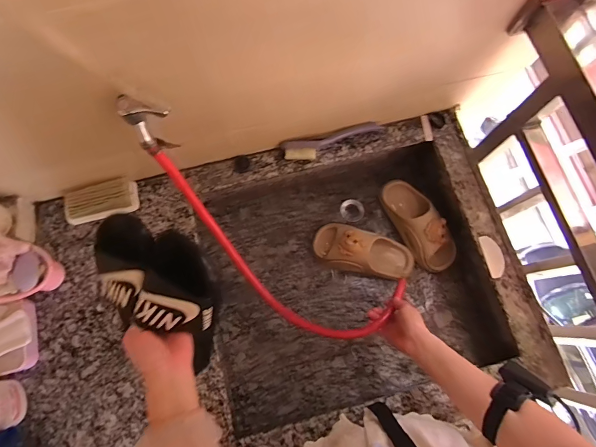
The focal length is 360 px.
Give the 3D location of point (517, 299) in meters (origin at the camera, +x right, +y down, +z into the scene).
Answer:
(0.429, 0.148, 0.697)

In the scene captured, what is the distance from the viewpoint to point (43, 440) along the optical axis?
0.61 meters

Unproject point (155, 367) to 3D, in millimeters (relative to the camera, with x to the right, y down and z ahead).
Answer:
(-173, 174, 432)

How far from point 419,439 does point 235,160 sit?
0.59m

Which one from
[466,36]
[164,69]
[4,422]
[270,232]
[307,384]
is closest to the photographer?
[164,69]

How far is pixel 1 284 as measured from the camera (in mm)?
599

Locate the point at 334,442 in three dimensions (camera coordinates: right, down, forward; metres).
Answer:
(0.053, 0.319, 0.519)

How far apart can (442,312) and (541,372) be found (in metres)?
0.22

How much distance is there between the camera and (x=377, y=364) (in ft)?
2.70

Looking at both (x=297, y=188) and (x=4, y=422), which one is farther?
(x=297, y=188)

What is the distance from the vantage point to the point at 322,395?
31.07 inches

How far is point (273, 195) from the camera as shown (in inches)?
35.35

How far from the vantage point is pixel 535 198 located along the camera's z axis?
2.125ft

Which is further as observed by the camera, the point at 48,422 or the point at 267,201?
the point at 267,201

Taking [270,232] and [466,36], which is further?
[270,232]

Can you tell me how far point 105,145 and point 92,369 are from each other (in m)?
0.43

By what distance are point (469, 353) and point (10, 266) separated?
36.90 inches

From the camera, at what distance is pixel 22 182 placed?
25.93 inches

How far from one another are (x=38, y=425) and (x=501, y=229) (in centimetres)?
93.8

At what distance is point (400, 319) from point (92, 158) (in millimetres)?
678

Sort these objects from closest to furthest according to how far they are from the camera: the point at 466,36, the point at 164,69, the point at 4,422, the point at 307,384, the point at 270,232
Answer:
1. the point at 164,69
2. the point at 4,422
3. the point at 466,36
4. the point at 307,384
5. the point at 270,232

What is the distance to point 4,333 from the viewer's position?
1.999 feet

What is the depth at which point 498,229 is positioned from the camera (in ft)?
2.40
